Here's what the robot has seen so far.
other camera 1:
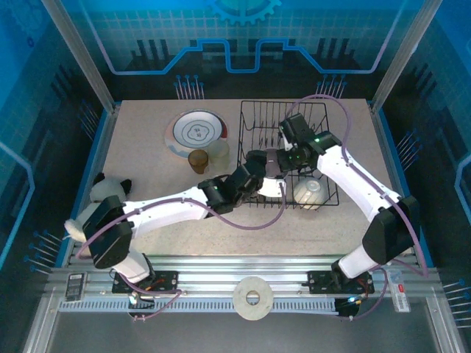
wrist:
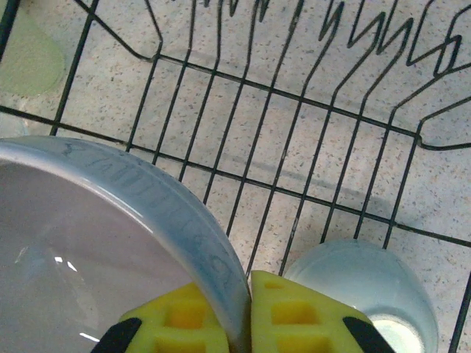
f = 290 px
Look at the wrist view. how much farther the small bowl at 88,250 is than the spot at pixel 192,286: 36 mm.
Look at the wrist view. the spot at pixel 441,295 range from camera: 256 mm.
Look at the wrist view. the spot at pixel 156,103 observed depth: 266 mm.
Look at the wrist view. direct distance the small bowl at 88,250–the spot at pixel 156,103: 182 mm.
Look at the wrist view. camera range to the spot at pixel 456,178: 258 mm.
